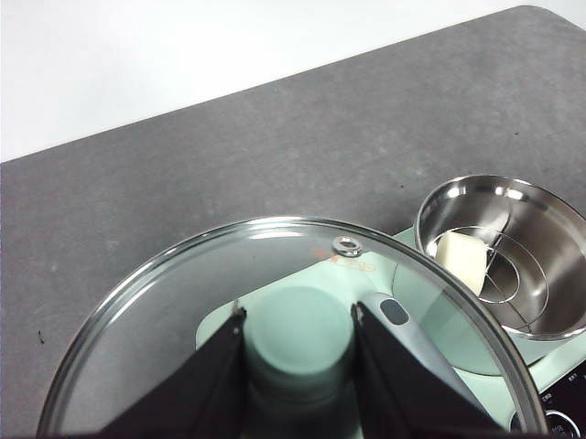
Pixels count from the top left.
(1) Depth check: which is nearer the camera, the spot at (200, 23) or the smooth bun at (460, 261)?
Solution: smooth bun at (460, 261)
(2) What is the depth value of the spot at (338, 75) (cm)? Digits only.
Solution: 71.1
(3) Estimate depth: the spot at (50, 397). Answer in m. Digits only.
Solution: 0.137
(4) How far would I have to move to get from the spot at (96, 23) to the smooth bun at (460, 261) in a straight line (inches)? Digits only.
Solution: 18.9
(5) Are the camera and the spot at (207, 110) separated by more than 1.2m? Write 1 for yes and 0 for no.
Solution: 0
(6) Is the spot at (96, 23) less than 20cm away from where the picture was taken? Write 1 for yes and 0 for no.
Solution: 0
